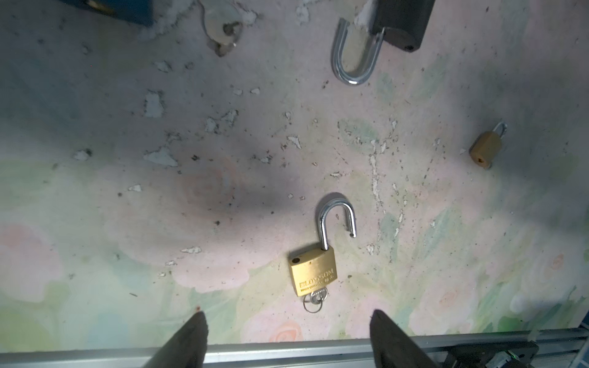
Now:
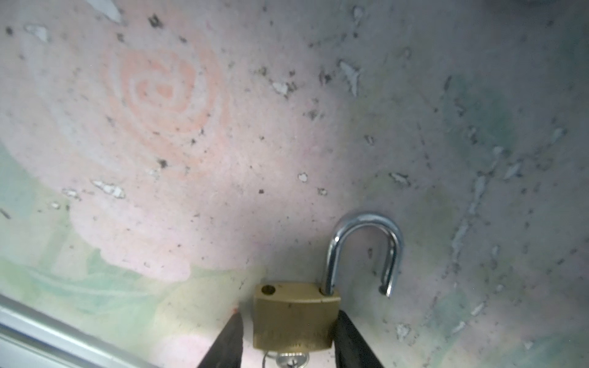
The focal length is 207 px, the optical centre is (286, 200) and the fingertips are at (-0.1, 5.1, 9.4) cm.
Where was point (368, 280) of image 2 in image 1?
[342, 230]
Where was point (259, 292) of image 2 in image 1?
[291, 264]
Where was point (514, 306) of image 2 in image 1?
[416, 207]
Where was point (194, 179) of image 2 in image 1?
[236, 223]
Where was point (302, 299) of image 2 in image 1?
[315, 257]
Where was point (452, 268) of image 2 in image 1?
[379, 204]
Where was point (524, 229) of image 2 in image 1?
[402, 170]
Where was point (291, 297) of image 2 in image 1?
[308, 259]
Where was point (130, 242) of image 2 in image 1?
[210, 274]
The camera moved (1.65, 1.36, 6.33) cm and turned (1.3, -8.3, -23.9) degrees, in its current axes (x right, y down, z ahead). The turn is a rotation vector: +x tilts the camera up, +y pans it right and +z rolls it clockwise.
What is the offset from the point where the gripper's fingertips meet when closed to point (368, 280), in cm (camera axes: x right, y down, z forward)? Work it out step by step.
Match in image 1: (342, 230)
Lens distortion: small, but non-square pixels can throw off triangulation
Depth ≈ 9.0 cm
Right of the camera ≈ 3.6 cm
Down from the camera ≈ 3.2 cm
From the fingertips = (right, down, depth) - fingertips = (3.6, 3.2, 9.0) - (-0.1, 5.1, 9.4) = (3.7, -1.9, -0.4) cm
Between the fingers? no
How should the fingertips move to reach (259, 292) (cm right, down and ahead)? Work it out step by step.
Match in image 1: (291, 264)
Lens distortion: small
With the camera's turn undone = (291, 264) rotated by (-1.3, 8.3, 23.9) degrees = (293, 272)
Disparity in x = 293 - 259 = 34 px
Pixels from centre = 293 - 286 = 7 px
Depth = (focal length × move right - pixels from centre × move ahead) / disparity = (207 × 1.65 - 7 × 6.33) / 34 = (341.55 - 44.31) / 34 = 297.24 / 34 = 8.7 cm
Right of the camera ≈ -1.2 cm
Down from the camera ≈ 3.6 cm
From the fingertips = (right, down, depth) - fingertips = (-1.2, 3.6, 8.7) - (-0.1, 5.1, 9.4) = (-1.1, -1.5, -0.7) cm
Between the fingers? maybe
